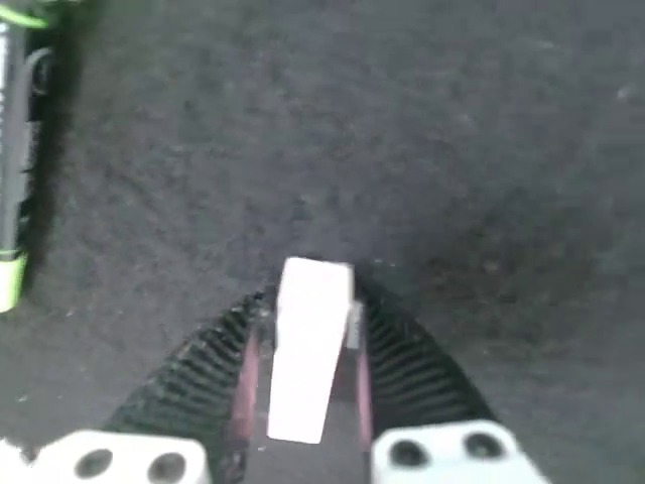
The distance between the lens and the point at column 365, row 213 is 10.6 centimetres.
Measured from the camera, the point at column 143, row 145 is 10.8 centimetres away.
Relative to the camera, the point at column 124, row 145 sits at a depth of 10.9 centimetres.
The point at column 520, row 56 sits 8.2 centimetres from the camera.
